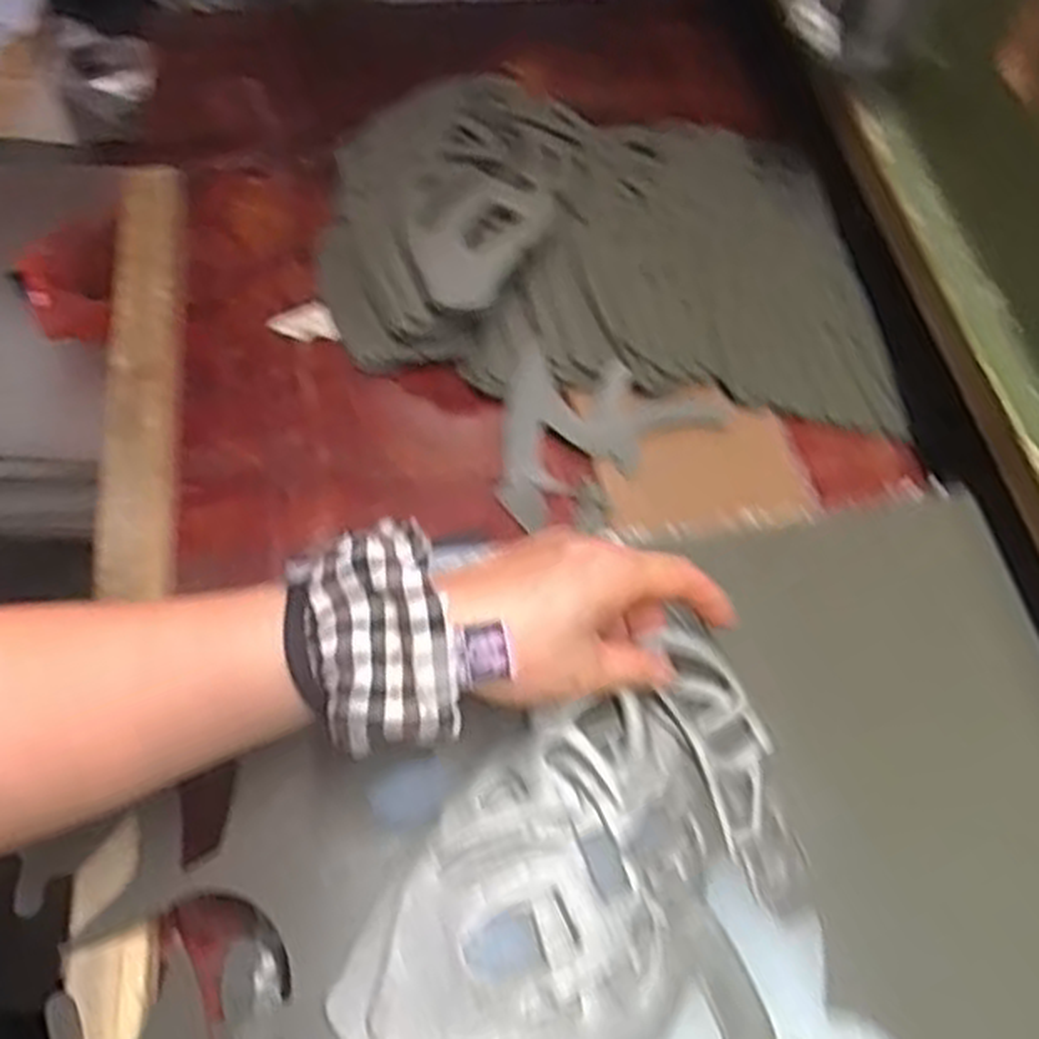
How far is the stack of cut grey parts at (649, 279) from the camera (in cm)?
62.7
